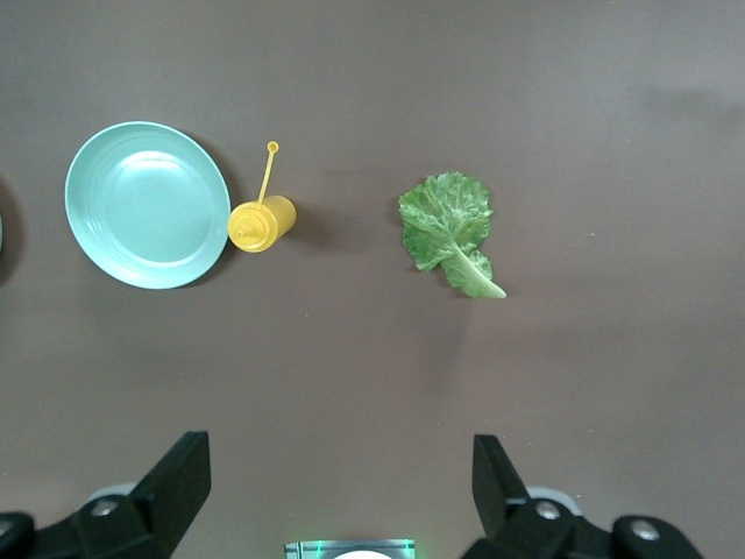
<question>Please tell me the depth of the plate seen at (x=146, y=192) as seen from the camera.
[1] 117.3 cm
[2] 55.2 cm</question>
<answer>2</answer>
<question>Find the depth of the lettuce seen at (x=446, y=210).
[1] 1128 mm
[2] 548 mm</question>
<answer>2</answer>
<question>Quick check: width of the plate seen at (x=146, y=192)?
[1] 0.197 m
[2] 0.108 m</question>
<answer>1</answer>
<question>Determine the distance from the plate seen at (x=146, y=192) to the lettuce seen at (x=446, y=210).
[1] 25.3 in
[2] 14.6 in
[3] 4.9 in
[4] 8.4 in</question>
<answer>2</answer>
